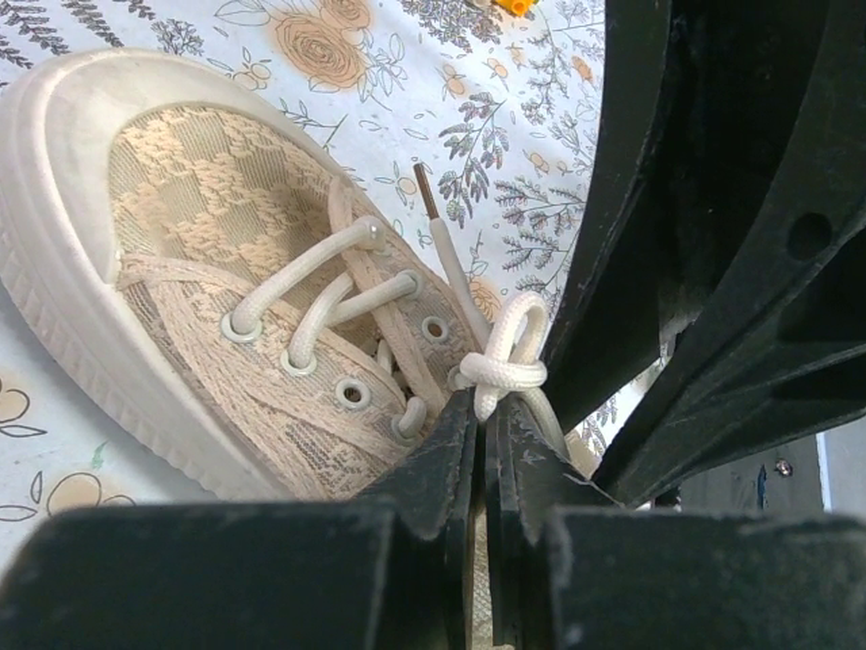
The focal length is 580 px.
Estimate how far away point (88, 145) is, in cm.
13.6
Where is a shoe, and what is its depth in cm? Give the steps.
Pixel: (186, 236)
Opposite edges: (86, 392), (325, 153)
Apparent size = √((325 − 86)² + (392 − 153)²) = 338 px
Real size ≈ 9.3 cm
Distance from the camera = focal length × real size ÷ apparent size = 580 × 9.3 ÷ 338 = 16.0 cm
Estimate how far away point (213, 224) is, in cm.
16.2
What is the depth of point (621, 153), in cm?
13.1
